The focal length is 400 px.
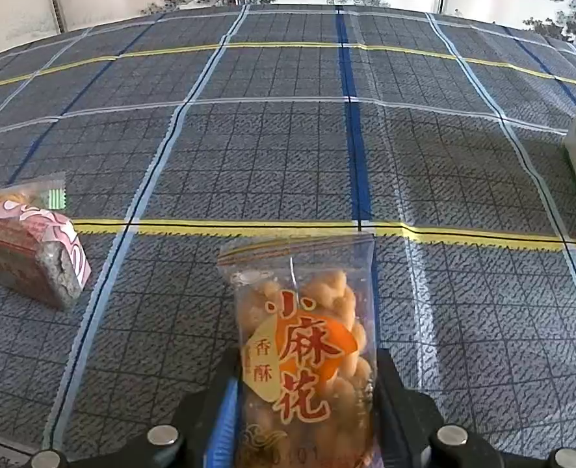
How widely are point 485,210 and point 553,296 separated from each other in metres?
0.053

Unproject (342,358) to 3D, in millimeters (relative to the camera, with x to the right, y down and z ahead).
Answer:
(14, 32, 100)

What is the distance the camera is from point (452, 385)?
4.61 inches

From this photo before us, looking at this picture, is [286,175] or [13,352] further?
[286,175]

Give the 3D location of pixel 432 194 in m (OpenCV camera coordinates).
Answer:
(0.069, -0.020, 0.181)

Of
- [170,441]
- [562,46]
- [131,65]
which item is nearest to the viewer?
[170,441]

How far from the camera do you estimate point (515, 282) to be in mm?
145

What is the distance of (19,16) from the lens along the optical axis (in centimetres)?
78.3

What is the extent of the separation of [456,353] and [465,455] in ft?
0.214

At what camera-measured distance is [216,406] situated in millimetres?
84

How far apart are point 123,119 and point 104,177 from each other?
0.062 m

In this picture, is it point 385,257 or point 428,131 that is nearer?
point 385,257

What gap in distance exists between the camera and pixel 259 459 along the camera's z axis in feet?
0.293

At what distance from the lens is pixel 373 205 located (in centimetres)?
17.7

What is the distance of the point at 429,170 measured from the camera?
0.194 m

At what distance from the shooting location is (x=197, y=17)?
0.394 metres

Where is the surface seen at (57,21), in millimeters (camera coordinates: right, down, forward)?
(-618, -573, 828)

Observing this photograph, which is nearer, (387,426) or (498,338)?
(387,426)

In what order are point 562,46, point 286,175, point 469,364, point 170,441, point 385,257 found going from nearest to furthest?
point 170,441, point 469,364, point 385,257, point 286,175, point 562,46

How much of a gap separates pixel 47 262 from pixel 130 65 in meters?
0.242

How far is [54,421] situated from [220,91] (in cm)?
22.2

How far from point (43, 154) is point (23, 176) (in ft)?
0.073

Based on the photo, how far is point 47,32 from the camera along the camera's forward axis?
0.842 m
